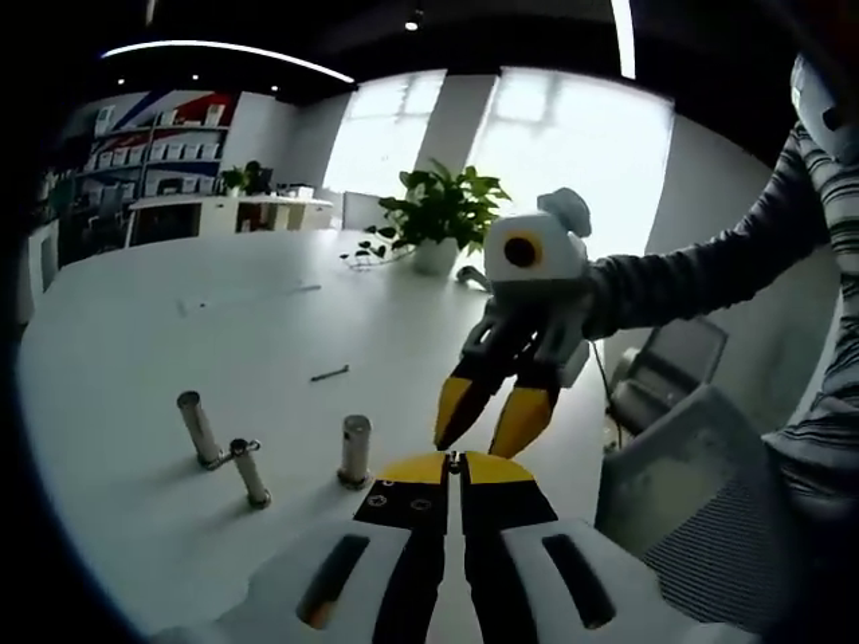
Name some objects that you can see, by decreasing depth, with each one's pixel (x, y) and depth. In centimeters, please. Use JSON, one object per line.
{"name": "white cabinet", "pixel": [302, 216], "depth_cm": 287.6}
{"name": "green potted plant", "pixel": [235, 179], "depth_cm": 212.8}
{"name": "gray mesh chair", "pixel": [360, 211], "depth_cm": 164.4}
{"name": "gray mesh chair", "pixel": [678, 357], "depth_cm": 120.4}
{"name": "green potted plant", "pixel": [442, 213], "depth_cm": 79.0}
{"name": "metal cylinder", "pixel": [353, 474], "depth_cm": 18.9}
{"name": "metal cylinder", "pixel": [240, 450], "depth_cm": 12.2}

